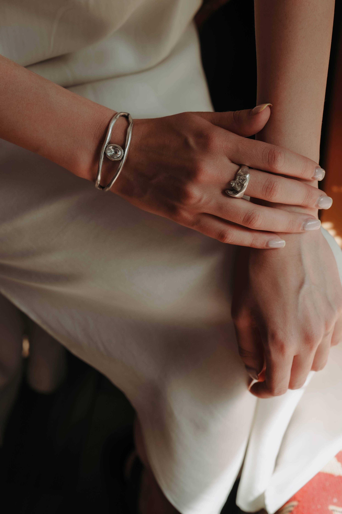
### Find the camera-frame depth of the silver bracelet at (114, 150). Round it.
Around 36 cm.

